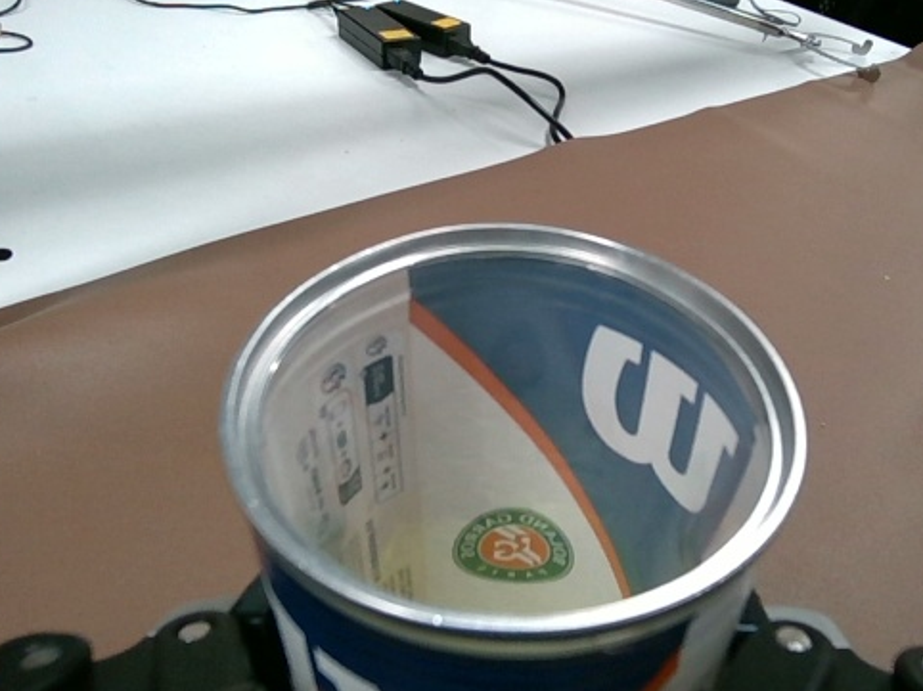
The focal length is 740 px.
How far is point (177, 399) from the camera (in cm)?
35.1
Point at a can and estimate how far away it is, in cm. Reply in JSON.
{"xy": [512, 446], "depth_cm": 16.1}
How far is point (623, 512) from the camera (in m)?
0.155
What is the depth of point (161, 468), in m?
0.320
